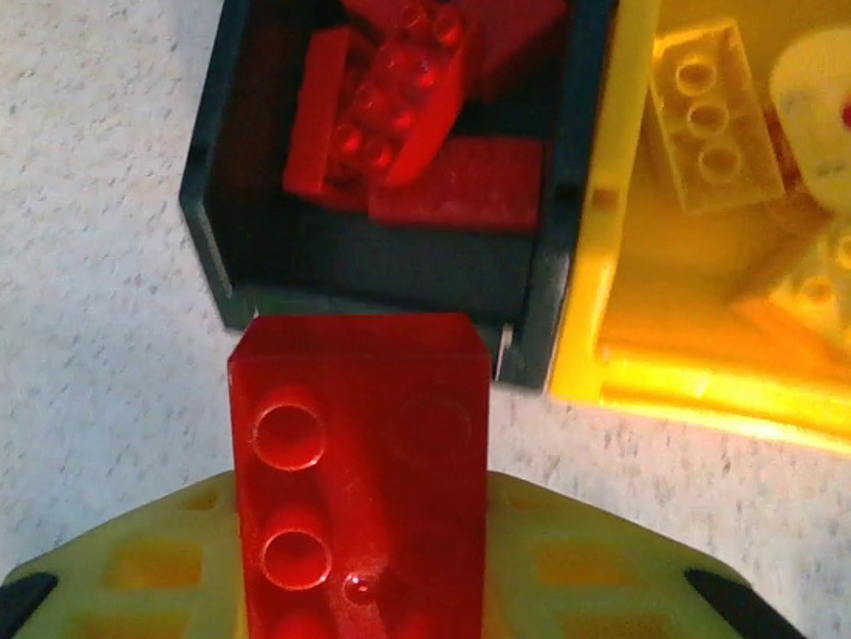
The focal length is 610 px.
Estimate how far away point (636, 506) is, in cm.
22.0
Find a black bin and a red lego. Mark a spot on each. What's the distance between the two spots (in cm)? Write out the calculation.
Black bin: at (279, 252), depth ≈ 24.7 cm
Red lego: at (361, 410), depth ≈ 6.3 cm
Difference across the image ≈ 4.1 cm
Depth difference = 24.7 - 6.3 = 18.4 cm
Total distance = sqrt(difference across the image^2 + depth difference^2) = sqrt(4.1^2 + 18.4^2) = 18.9 cm
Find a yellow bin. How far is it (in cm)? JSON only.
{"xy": [755, 387], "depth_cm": 17.6}
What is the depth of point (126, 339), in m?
0.281
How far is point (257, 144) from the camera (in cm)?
21.4
